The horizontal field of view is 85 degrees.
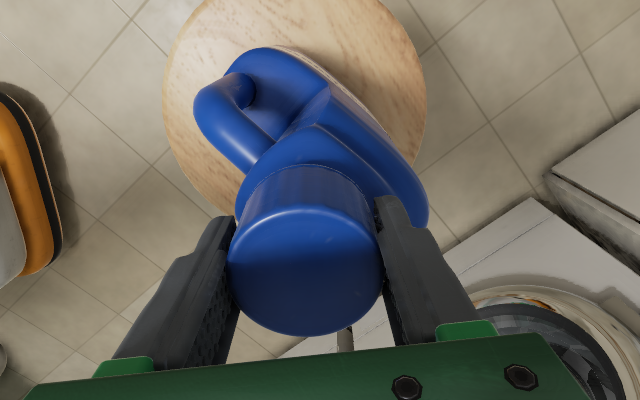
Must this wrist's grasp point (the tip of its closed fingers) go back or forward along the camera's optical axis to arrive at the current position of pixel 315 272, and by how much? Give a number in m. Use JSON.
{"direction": "back", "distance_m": 0.031}

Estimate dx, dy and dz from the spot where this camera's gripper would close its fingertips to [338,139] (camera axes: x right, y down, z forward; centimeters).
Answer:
(1.5, -4.5, 2.2)

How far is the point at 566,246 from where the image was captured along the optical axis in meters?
0.73

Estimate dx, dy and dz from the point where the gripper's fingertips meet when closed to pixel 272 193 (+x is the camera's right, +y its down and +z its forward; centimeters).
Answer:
(-1.2, -1.7, -2.6)

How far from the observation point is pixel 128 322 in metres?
1.09

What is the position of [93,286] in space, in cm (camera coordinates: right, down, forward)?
(-66.2, 25.3, 102.8)

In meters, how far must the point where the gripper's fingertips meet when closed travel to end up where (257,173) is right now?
0.04

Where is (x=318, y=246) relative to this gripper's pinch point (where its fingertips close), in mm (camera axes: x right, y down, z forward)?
(5, 1, -35)

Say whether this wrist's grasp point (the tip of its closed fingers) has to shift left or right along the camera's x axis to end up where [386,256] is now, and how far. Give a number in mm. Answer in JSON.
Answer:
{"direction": "right", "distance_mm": 26}

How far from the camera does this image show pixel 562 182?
0.83m

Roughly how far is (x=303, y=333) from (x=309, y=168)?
64mm

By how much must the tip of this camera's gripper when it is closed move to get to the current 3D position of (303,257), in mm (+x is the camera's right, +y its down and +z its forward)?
(0, 5, -33)

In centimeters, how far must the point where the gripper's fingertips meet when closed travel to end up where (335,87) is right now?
13.7

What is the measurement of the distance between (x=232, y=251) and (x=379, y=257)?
50mm

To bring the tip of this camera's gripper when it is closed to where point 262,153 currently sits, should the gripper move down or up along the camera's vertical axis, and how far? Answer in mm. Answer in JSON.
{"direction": "up", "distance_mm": 37}

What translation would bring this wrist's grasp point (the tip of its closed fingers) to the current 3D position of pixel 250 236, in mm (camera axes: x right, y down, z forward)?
(-18, -3, -37)

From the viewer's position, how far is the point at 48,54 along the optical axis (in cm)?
76.6

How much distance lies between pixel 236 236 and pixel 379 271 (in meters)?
0.05

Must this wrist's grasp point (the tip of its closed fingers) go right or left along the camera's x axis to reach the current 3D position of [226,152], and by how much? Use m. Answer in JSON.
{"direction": "left", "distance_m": 0.041}

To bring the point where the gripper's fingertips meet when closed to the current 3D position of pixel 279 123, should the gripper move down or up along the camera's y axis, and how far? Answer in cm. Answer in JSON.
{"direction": "up", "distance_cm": 7.0}
